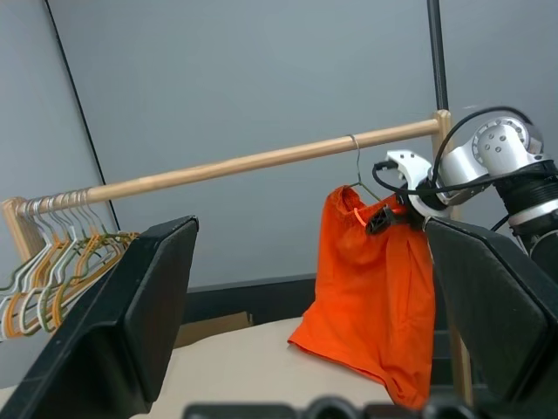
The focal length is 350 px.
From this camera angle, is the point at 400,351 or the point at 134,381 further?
the point at 400,351

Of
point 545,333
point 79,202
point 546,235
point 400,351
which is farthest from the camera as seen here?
point 79,202

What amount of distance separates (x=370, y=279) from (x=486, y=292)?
49.5cm

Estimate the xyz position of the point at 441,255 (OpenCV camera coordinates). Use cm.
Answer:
(4.7, 1.3, 9.9)

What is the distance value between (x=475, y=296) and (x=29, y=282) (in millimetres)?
664

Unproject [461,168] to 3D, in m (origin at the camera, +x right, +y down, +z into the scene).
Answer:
(0.208, -0.048, 0.385)

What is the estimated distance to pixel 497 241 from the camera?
0.254ft

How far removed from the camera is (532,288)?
0.065 m

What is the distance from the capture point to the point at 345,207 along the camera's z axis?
56.9 cm

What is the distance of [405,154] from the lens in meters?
0.466

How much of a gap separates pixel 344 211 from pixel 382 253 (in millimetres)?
88

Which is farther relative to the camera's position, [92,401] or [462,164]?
[462,164]

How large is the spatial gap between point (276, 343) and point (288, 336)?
26 millimetres

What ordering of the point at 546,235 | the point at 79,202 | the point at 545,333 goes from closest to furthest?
the point at 545,333
the point at 546,235
the point at 79,202

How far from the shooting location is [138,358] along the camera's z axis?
0.216ft

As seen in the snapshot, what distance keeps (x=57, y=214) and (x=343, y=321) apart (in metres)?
0.530

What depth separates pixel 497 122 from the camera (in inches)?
14.54

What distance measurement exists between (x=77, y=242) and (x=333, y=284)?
463mm

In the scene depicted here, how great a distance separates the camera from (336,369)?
0.514 metres

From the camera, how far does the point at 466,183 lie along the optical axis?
0.373m

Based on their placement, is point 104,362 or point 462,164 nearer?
point 104,362

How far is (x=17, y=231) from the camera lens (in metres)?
0.597

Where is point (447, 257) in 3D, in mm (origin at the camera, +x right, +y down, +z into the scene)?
(47, 13, 94)
